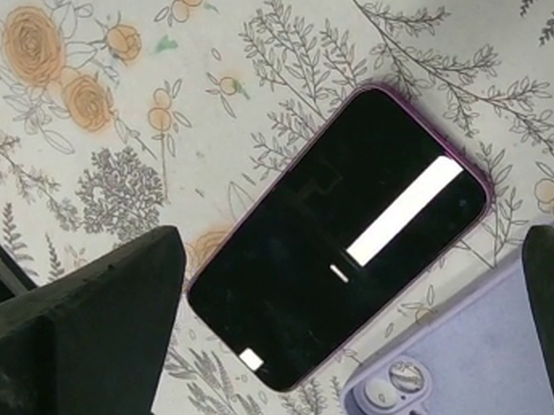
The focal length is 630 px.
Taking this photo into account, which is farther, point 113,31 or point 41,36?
point 41,36

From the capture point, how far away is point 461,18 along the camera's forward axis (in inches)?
8.78

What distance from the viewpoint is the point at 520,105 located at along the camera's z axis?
223 mm

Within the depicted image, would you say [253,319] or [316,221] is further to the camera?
[253,319]

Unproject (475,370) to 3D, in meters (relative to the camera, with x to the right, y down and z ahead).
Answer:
(0.083, 0.069, 0.261)

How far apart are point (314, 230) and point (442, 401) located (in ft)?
0.306

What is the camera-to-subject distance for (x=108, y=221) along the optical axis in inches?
13.25

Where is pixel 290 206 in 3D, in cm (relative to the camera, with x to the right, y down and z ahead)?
(0.6, -0.1, 27.3)

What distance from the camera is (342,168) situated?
25.7cm

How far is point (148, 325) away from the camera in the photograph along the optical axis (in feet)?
0.433

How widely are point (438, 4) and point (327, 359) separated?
0.162 meters

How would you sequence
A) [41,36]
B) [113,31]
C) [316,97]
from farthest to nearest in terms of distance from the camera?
[41,36]
[113,31]
[316,97]

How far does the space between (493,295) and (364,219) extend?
60 mm

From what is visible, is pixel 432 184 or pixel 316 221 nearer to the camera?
pixel 432 184

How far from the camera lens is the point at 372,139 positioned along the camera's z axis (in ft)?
0.811

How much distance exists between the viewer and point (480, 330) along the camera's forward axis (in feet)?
0.835

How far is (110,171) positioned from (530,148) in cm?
20.3

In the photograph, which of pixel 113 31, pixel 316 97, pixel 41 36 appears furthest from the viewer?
pixel 41 36

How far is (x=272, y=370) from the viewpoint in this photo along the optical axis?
304 millimetres

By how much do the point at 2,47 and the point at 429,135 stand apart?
22.7cm

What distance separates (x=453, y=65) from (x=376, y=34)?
3.3 cm

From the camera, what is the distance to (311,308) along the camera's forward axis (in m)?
0.283

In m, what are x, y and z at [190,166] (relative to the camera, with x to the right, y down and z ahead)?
(-0.040, -0.020, 0.301)
